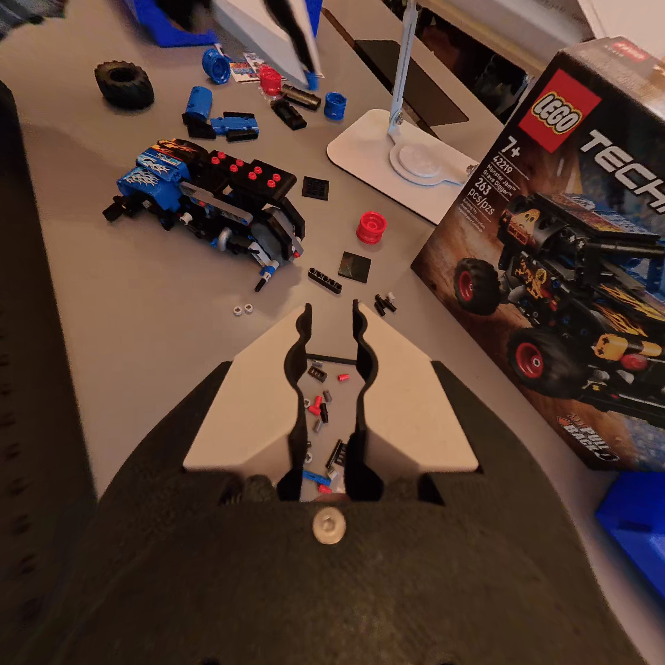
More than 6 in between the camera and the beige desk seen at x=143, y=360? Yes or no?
yes

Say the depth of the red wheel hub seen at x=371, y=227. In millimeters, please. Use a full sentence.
The camera sees the red wheel hub seen at x=371, y=227 at a depth of 319 mm.

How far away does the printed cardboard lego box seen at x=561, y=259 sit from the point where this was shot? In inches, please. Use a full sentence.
The printed cardboard lego box seen at x=561, y=259 appears at a camera distance of 7.7 in.

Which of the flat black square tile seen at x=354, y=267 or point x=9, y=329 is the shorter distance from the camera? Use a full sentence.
Of the flat black square tile seen at x=354, y=267 and point x=9, y=329, the lower depth value goes to point x=9, y=329.

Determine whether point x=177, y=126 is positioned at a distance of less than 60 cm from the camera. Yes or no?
yes

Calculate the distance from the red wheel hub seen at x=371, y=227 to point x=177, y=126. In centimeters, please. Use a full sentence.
The real-world distance between the red wheel hub seen at x=371, y=227 and point x=177, y=126 is approximately 27.4 cm.

